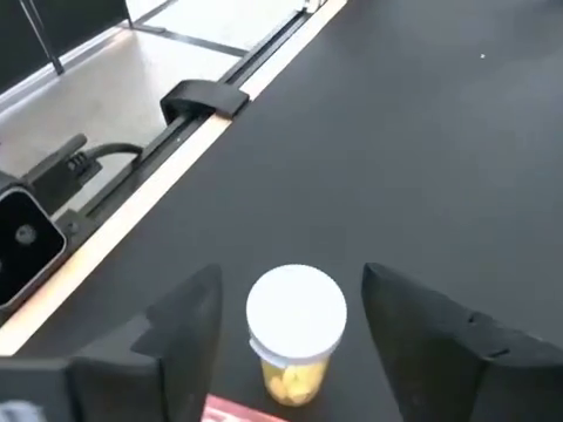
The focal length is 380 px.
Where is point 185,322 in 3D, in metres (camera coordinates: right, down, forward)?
(-0.018, 0.020, 0.068)

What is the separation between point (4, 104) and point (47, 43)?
1.198ft

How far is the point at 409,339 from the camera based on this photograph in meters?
0.08

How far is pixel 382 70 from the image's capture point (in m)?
0.28

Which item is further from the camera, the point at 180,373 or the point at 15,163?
the point at 15,163

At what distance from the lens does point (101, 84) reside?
1.77 metres

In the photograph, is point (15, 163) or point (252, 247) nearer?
point (252, 247)

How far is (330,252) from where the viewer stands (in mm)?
185

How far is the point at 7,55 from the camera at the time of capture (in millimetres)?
1604

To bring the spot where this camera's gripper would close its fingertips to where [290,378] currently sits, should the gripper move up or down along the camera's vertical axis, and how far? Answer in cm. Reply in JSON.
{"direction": "down", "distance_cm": 3.1}

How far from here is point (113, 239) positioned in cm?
18.8

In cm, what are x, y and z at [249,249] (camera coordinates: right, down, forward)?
(-1.6, 1.9, 18.5)

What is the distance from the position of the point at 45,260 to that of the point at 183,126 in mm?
122

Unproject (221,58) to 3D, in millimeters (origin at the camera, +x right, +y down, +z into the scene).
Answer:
(-310, -776, 1906)

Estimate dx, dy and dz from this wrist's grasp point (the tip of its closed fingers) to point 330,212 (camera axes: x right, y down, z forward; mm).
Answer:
(22, -18, 90)

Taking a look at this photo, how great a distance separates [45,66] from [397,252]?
2.15 metres

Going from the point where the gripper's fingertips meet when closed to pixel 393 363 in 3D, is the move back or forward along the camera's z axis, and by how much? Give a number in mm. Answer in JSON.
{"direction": "back", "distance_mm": 21}

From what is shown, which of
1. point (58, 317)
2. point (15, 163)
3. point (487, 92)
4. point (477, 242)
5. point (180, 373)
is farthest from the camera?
point (15, 163)

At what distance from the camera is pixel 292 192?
209mm

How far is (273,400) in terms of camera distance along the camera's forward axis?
142mm

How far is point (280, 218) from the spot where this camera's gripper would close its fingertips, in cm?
8.9

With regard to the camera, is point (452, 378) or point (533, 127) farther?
point (533, 127)

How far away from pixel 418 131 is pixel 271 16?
7.165ft

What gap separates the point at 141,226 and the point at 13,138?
68.56 inches

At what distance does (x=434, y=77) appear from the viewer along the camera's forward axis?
0.906 feet

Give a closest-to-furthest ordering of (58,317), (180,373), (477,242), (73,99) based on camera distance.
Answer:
(180,373) < (58,317) < (477,242) < (73,99)

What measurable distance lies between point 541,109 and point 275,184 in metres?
0.18
